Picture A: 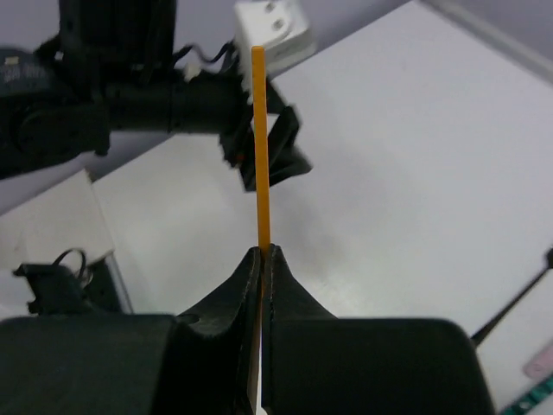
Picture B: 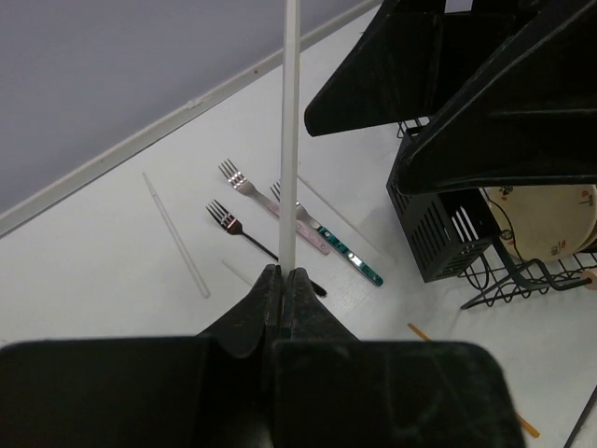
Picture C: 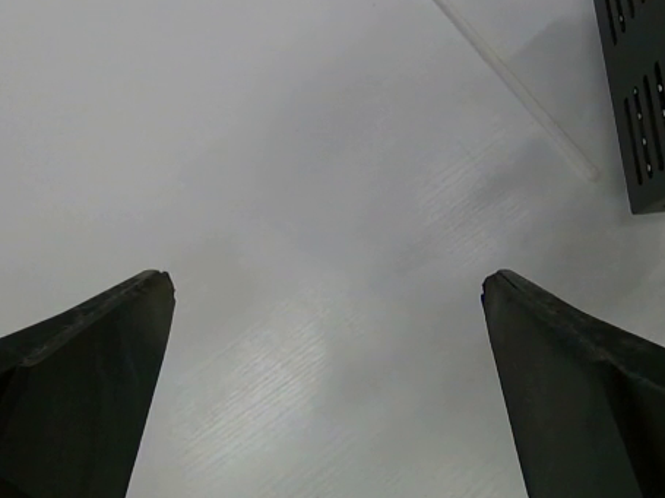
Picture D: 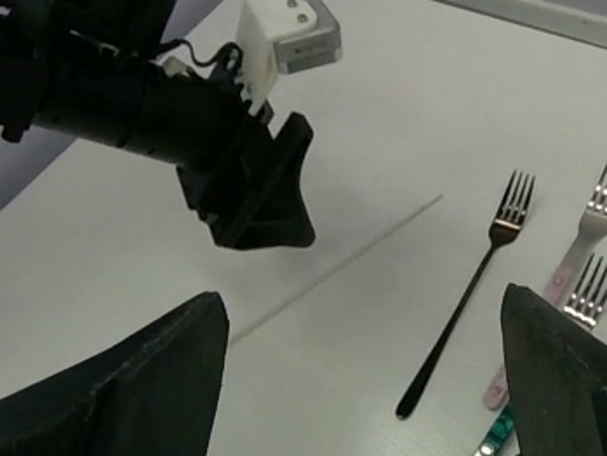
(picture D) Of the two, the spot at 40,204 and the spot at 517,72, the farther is the spot at 40,204.
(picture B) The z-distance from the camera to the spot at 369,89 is 18.2 centimeters.
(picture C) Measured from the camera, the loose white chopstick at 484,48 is 37.2 centimeters away.
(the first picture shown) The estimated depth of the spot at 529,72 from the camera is 52.8 centimeters.
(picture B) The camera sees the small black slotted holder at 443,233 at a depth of 39.6 centimeters.
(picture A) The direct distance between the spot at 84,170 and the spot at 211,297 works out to 60.4 centimeters.
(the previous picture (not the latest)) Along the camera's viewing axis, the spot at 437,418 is 34.3 centimeters out.
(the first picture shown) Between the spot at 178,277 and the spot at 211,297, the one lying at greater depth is the spot at 178,277.
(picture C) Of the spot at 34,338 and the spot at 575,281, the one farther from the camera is the spot at 575,281.
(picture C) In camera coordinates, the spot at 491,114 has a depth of 36.6 centimeters.
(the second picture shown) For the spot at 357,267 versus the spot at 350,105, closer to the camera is the spot at 350,105.
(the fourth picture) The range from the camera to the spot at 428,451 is 45.7 centimeters.
